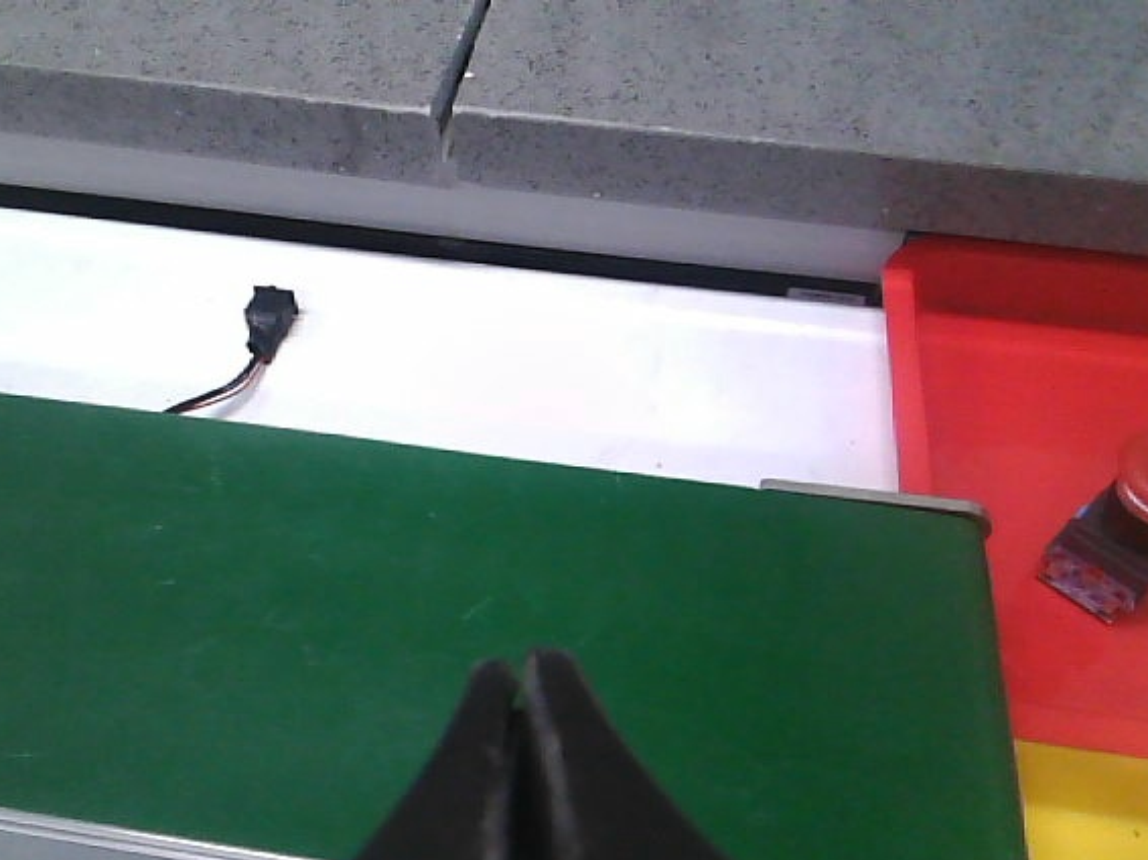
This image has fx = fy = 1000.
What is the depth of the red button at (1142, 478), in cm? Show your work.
Physical span ~ 3.1 cm
Opposite edges: (1142, 433), (1142, 520)
Span in the image = 520 - 433 = 87 px
Depth = focal length * physical span / span in the image = 1000 * 3.1 / 87 = 35.6 cm
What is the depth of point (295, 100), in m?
0.456
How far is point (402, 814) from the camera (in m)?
0.080
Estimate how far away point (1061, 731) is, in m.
0.340
